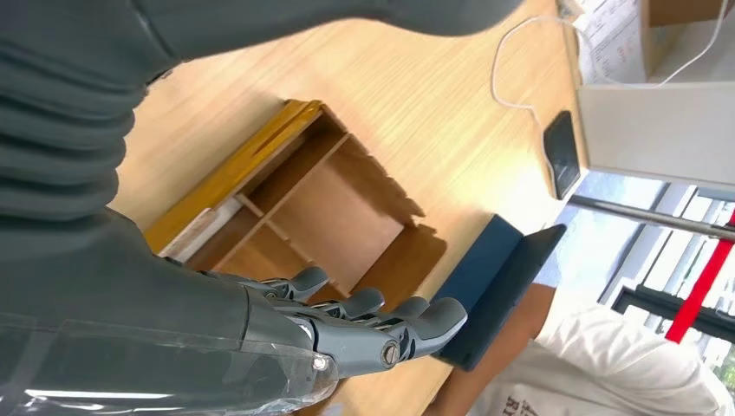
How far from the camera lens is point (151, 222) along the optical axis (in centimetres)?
30.3

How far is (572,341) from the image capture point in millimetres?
699

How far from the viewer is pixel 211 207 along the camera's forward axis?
27.4cm

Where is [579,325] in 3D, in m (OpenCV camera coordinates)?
(0.403, 0.213, 0.701)

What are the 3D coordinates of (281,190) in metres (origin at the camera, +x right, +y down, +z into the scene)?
(-0.070, -0.019, 0.308)

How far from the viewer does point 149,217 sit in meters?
0.301

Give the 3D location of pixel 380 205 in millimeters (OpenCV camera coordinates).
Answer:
(15, -8, 419)

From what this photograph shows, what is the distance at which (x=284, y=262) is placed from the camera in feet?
1.209

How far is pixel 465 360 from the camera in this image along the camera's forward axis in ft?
1.491

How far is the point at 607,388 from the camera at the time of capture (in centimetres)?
69.1

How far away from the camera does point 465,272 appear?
22.24 inches

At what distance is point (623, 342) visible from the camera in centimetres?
68.4
